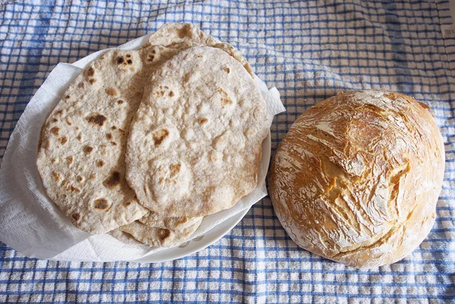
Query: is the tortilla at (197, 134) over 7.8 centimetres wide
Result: Yes.
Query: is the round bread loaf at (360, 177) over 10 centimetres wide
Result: Yes.
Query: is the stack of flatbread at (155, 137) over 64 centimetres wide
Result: No.
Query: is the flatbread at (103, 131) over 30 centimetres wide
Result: No.
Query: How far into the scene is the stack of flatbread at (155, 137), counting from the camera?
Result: Roughly 54 centimetres.
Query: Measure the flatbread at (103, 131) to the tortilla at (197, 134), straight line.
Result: Roughly 10 centimetres.
